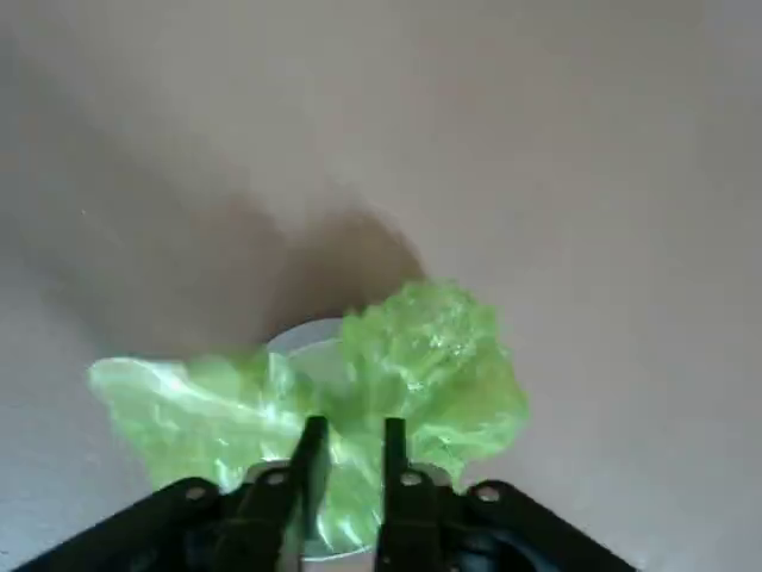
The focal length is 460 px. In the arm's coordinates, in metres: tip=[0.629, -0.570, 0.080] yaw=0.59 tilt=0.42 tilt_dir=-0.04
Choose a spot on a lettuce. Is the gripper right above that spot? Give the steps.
Lettuce: at (448, 370)
Going straight down, the gripper lands at: (356, 437)
Gap right in the image ≈ 0.036 m
Gap up in the image ≈ 0.017 m
Image right, in the arm's axes = (cos(yaw), sin(yaw)) = (cos(0.59), sin(0.59)) = (0.831, 0.556)
Image up, in the arm's axes = (-sin(yaw), cos(yaw)) = (-0.556, 0.831)
Move = gap right × image right + gap up × image up = 0.036 × (0.831, 0.556) + 0.017 × (-0.556, 0.831) = (0.020, 0.034) m
Goal = tip + move = (0.629, -0.570) + (0.020, 0.034) = (0.649, -0.536) m
Distance to move = √(0.020² + 0.034²) = 0.039 m
Lined up (within 0.02 m)? 0.039 ≥ 0.02, so no
